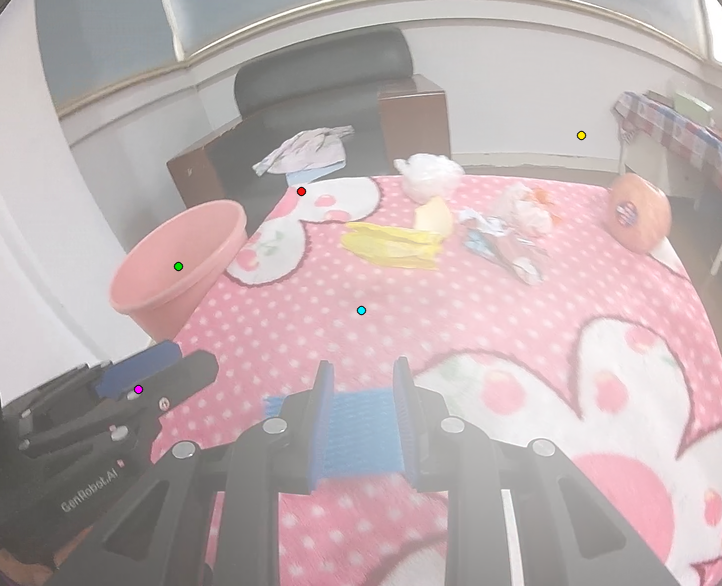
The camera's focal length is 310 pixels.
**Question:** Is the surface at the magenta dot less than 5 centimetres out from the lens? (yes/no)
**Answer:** no

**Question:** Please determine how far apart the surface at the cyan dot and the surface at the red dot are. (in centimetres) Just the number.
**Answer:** 25.5

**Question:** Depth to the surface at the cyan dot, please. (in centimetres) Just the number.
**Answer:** 24.9

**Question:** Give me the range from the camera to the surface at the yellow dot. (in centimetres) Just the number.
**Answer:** 118.6

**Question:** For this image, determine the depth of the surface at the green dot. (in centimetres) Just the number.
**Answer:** 44.3

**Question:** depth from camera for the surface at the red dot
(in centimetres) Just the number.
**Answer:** 42.5

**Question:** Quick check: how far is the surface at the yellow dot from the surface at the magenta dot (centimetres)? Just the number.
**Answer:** 192.6

